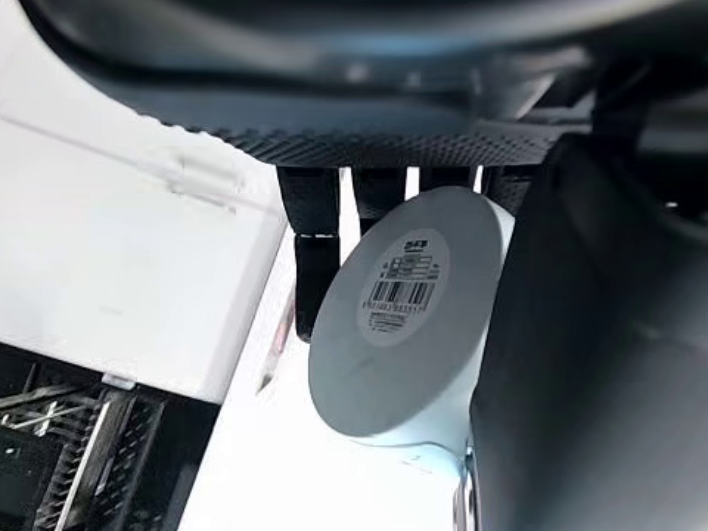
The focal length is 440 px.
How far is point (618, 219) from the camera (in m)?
0.04
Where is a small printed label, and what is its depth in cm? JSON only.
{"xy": [404, 286], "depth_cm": 10.8}
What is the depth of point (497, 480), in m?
0.07
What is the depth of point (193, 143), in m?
0.86
